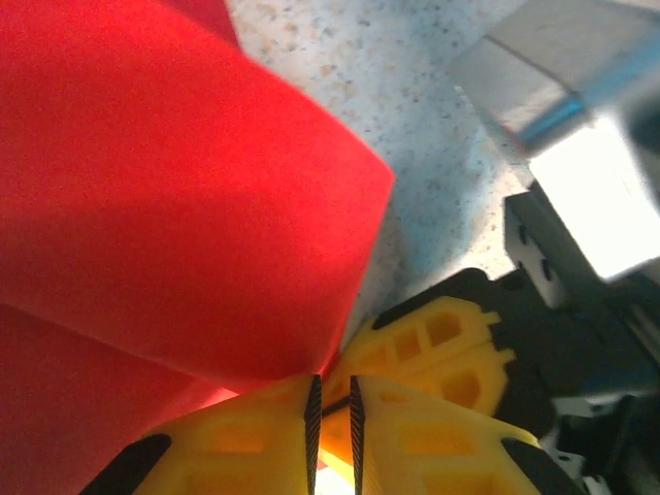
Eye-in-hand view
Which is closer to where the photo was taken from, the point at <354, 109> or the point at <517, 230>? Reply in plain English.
Of the point at <354, 109> and the point at <517, 230>, nearest the camera position is the point at <354, 109>.
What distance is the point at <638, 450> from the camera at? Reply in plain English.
As far as I can tell, the point at <638, 450> is 9.2 cm from the camera.
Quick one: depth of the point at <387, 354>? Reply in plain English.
Relative to the camera, the point at <387, 354> sits at a depth of 11.7 cm.
